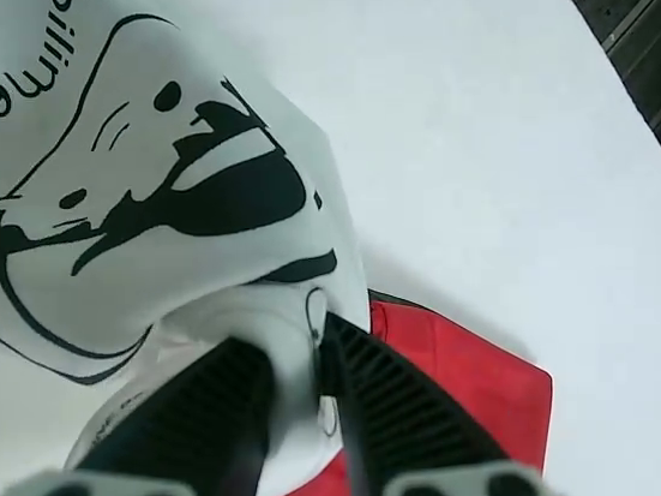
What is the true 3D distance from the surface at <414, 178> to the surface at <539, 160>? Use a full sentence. The distance from the surface at <414, 178> to the surface at <539, 160> is 8.6 centimetres.
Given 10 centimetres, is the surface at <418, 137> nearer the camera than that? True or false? False.
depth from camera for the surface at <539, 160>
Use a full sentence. From the viewpoint of this photo, the surface at <539, 160> is 32.8 centimetres away.
